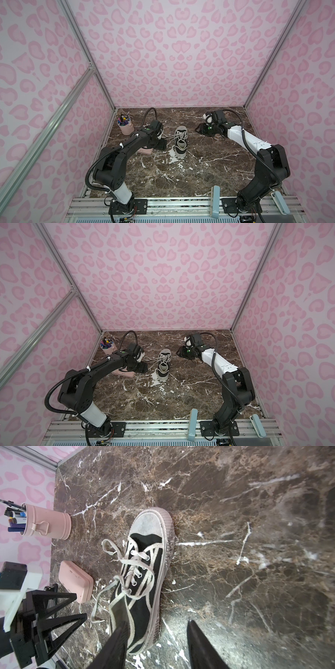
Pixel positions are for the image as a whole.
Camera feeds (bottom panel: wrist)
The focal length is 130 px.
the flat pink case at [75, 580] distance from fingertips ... 0.366 m.
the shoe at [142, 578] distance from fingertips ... 0.119 m.
